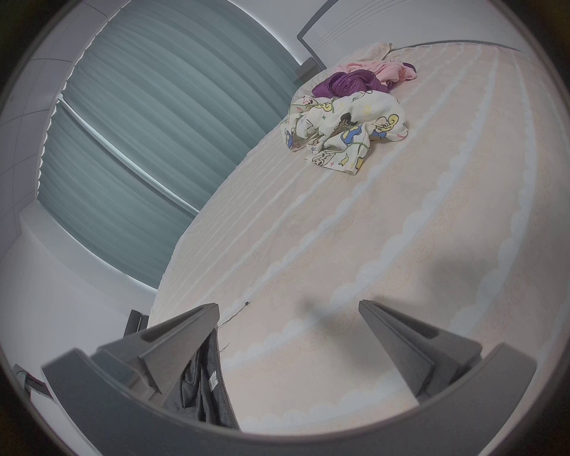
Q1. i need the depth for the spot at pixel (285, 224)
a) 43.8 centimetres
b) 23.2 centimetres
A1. b) 23.2 centimetres

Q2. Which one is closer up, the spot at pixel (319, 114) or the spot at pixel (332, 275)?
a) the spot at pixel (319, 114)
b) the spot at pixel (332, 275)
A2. b) the spot at pixel (332, 275)

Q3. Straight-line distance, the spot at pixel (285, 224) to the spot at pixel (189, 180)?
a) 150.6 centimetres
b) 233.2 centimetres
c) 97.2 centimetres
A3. a) 150.6 centimetres

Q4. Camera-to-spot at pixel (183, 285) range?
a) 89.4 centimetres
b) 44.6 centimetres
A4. b) 44.6 centimetres

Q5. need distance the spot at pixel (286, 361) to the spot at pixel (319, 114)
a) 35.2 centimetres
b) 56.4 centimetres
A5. a) 35.2 centimetres

